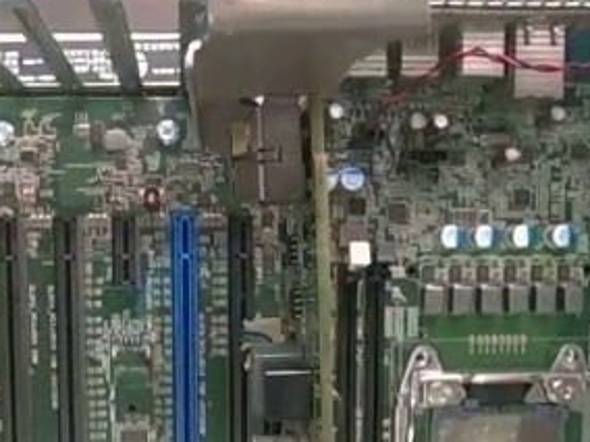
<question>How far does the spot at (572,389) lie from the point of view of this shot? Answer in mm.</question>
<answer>307 millimeters</answer>
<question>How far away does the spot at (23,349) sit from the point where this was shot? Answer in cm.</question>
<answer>28.1 centimeters</answer>
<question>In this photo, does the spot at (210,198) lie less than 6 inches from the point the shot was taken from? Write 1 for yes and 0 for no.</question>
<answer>0</answer>
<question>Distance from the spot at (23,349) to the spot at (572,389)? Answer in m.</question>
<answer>0.201 meters</answer>
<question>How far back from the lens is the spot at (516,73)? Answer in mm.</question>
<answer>281 millimeters</answer>
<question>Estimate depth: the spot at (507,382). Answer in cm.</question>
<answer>30.4 centimeters</answer>
